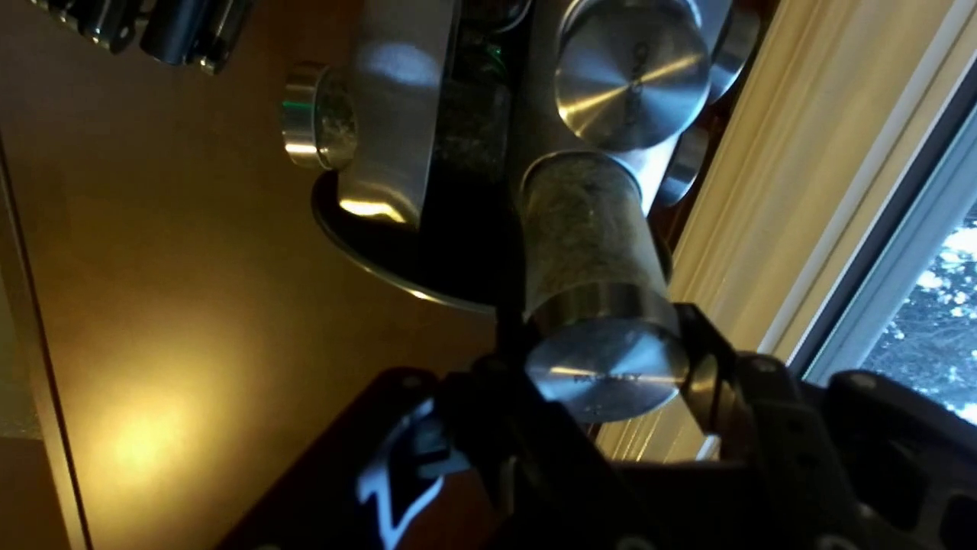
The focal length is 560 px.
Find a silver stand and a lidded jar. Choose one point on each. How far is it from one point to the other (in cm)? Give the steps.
Silver stand: pixel (397, 100), depth ≈ 20.0 cm
Lidded jar: pixel (633, 85), depth ≈ 17.1 cm
Gap across the image ≈ 7.7 cm
Depth gap = 20.0 - 17.1 = 2.9 cm
Distance = √(gap across the image² + depth gap²) = √(7.7² + 2.9²) = 8.2 cm
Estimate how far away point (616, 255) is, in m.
0.15
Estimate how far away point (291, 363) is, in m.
0.58
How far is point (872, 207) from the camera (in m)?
0.34
